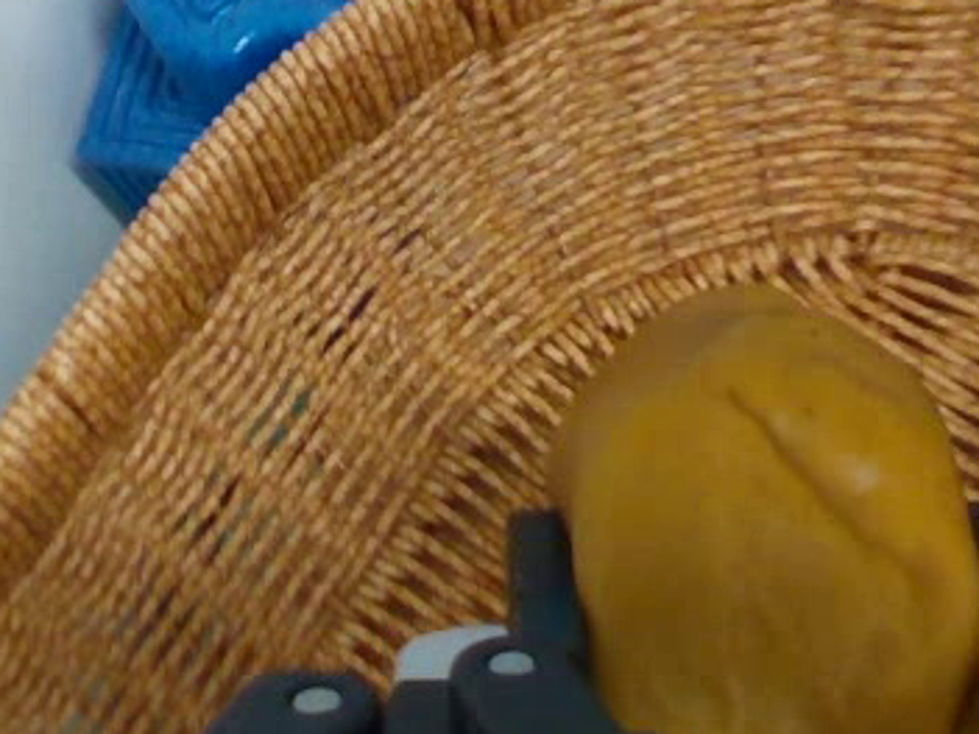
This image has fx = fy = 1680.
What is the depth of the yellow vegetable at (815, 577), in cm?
16.5
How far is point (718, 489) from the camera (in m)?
0.17
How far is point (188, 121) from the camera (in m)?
0.50
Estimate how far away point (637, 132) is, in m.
0.32
